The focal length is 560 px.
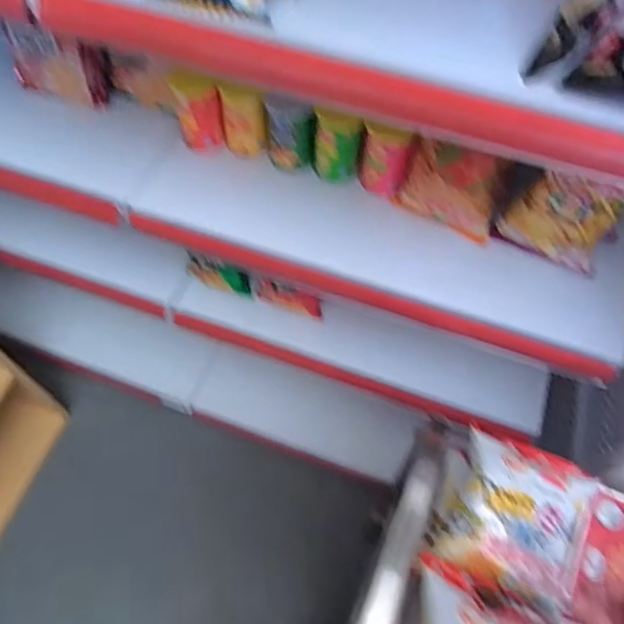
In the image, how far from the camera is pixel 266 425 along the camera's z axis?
147.3 centimetres

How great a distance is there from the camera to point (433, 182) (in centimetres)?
72.0

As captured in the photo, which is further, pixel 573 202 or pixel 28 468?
pixel 28 468

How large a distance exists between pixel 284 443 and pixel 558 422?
0.689m

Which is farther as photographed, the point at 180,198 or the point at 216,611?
the point at 216,611

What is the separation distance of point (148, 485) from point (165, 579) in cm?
23.5

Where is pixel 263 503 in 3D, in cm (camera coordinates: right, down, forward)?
(-12.7, 50.2, 149.0)

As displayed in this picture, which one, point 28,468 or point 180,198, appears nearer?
point 180,198

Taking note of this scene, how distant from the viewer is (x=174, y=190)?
944 millimetres

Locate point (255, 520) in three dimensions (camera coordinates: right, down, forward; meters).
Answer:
(-0.149, 0.541, 1.482)

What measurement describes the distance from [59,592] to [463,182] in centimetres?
140.2

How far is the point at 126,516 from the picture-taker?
4.891 ft

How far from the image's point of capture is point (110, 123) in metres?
0.912

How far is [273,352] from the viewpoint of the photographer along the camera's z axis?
1034mm

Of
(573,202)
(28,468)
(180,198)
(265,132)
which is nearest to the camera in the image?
(573,202)

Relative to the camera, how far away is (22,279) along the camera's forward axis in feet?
4.590

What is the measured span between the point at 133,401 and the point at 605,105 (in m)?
1.349

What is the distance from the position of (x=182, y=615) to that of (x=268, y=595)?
8.60 inches

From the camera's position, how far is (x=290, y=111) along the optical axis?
0.746 metres

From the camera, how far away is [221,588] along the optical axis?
4.762 feet

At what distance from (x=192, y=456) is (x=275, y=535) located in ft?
0.980

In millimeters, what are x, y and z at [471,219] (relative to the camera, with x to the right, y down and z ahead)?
(208, -121, 731)

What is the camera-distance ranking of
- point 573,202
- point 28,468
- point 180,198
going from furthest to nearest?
1. point 28,468
2. point 180,198
3. point 573,202
